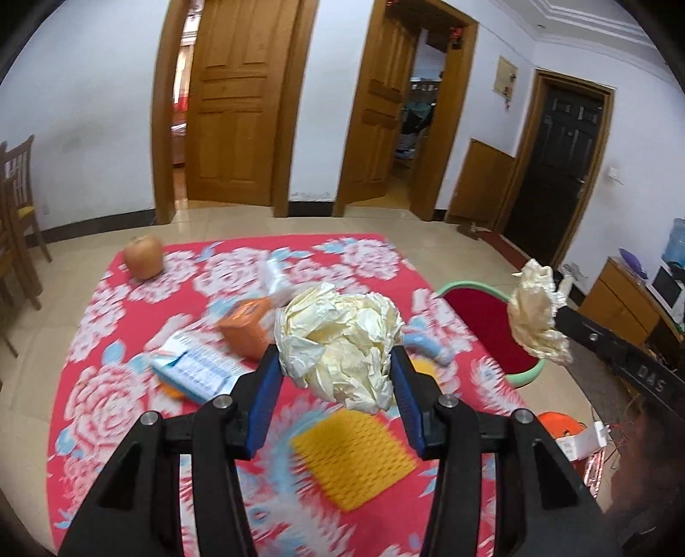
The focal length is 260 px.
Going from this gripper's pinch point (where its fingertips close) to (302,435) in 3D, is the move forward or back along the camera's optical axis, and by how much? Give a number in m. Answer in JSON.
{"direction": "forward", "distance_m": 0.063}

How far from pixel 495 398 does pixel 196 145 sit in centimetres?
230.6

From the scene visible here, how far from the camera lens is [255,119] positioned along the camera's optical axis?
1583 mm

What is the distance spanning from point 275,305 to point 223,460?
28.6 centimetres

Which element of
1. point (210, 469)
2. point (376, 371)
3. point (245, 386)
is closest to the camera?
point (210, 469)

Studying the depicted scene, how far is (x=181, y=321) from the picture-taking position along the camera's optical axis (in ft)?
0.924

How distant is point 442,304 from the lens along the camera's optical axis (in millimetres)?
397

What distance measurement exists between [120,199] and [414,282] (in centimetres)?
199.2

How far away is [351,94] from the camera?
145.1cm

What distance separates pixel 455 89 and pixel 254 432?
8.123ft

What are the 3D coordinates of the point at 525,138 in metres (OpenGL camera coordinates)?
(1.950, 1.523, -1.929)

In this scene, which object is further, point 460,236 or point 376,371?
point 460,236

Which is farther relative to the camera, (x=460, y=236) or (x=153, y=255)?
(x=460, y=236)

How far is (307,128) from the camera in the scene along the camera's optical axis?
5.020ft

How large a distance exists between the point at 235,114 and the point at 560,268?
10.065 ft

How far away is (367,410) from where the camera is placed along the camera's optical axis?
10.2 centimetres

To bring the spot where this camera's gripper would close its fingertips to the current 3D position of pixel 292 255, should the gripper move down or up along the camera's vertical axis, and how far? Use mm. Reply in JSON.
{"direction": "up", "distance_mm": 82}

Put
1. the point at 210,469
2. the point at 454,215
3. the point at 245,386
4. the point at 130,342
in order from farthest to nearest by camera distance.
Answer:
the point at 454,215 > the point at 130,342 > the point at 245,386 > the point at 210,469

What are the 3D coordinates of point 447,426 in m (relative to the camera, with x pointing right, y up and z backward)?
(0.032, -0.042, -0.064)

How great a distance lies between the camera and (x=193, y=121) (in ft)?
5.059

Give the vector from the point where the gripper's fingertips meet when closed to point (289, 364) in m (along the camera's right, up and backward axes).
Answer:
(-0.021, 0.000, 0.024)

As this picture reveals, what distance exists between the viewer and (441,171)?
6.788 ft

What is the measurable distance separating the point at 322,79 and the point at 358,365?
1833mm

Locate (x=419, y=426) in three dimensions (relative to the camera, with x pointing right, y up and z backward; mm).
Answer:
(24, -42, -67)

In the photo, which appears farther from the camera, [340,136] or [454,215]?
[454,215]

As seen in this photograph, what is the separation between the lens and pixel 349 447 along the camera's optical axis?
0.188 metres

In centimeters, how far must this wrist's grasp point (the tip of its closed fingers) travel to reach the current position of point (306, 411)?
13.1
